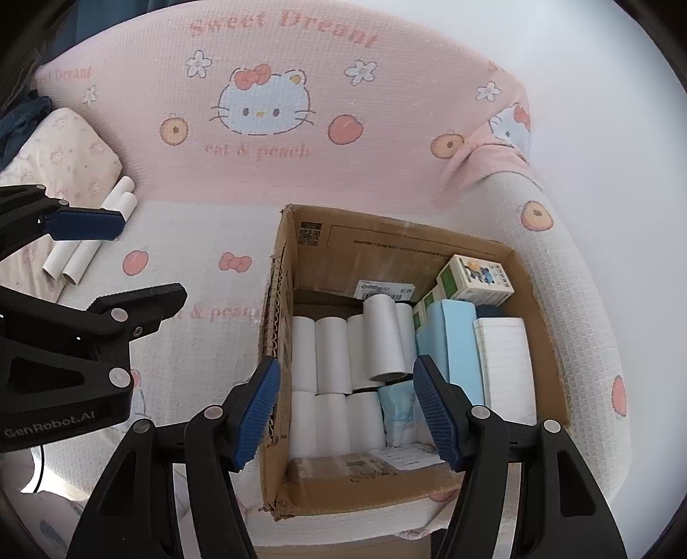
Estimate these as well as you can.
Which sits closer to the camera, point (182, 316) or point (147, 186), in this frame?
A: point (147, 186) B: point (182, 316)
B
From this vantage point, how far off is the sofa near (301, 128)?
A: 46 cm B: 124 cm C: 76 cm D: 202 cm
A
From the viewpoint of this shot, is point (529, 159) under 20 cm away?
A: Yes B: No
B
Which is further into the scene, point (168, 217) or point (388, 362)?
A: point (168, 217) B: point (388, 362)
A
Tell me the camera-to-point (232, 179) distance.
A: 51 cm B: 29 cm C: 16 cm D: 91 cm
A
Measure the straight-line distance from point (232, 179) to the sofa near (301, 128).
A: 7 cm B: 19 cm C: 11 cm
B
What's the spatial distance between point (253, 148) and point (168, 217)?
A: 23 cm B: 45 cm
A
